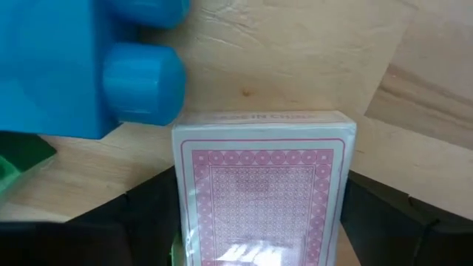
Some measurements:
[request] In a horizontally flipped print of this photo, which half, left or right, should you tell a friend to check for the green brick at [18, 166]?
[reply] Right.
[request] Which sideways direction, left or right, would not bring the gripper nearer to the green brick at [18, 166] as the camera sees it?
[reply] Right.
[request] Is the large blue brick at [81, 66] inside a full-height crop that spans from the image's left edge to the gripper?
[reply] Yes.
